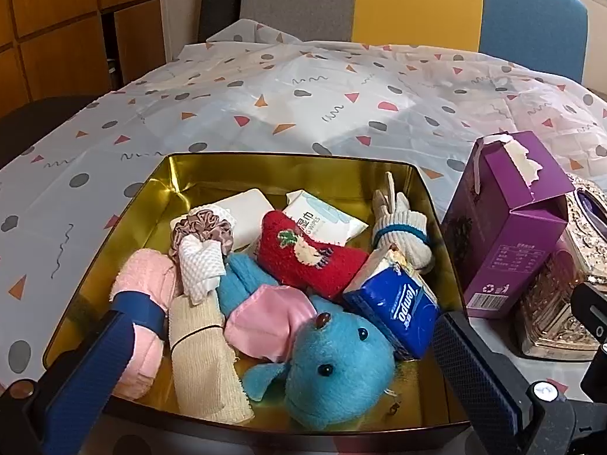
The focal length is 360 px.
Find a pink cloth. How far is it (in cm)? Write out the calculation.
Position in the image: (269, 318)
Endpoints: (245, 354), (292, 287)
Size in the image = √((292 − 245)² + (354 − 287)²) = 82 px
Actual size ≈ 5.6 cm
Depth = focal length × actual size ÷ size in the image = 360 × 5.6 ÷ 82 = 24.6 cm
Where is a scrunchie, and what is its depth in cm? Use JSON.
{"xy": [203, 225], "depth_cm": 28.0}
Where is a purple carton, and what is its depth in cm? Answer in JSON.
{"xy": [502, 225], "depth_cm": 21.3}
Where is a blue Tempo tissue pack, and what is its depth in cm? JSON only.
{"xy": [396, 307], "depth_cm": 22.7}
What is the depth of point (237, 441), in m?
0.189
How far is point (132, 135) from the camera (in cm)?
53.4
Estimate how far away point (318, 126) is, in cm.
52.3
